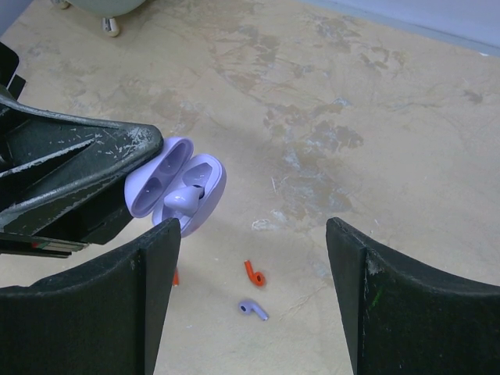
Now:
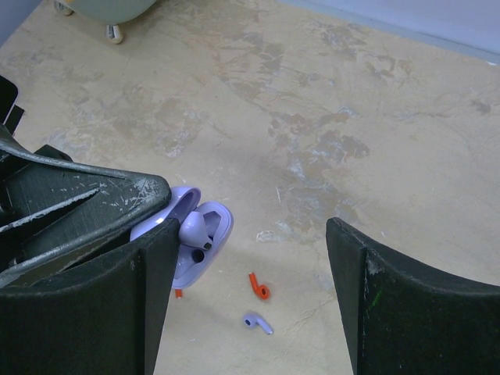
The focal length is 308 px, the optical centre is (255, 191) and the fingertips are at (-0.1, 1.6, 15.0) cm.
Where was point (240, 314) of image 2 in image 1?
[236, 301]
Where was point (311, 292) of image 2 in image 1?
[305, 279]
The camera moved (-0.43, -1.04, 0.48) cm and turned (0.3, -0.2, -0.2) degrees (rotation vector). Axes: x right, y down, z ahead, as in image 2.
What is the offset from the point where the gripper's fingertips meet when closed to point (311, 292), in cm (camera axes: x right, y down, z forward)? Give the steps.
In image 1: (305, 279)
Lens distortion: small
With the camera's turn undone = (305, 279) rotated by (-0.3, 0.2, 0.2) degrees = (306, 281)
Shift in y = 281 - 292 = -11 px
Pixels from centre = 281 - 191 = 90 px
Depth = (focal length * move down - pixels from centre * move ahead) / shift = (308 * (-1.04) - 90 * 0.48) / (-11) = (-320.32 - 43.2) / (-11) = -363.52 / (-11) = 33.0 cm
Right of the camera = (x - centre x) * depth / focal length = (311 - 255) * 33.0 / 308 = 6.0 cm
Down from the camera = (y - centre y) * depth / focal length = (292 - 191) * 33.0 / 308 = 10.8 cm
From the fingertips = (right, down, depth) - fingertips = (6.0, 10.8, 33.0) - (-0.1, 1.6, 15.0) = (6.1, 9.2, 18.0) cm
If I closed now, would that point be between the fingertips? no
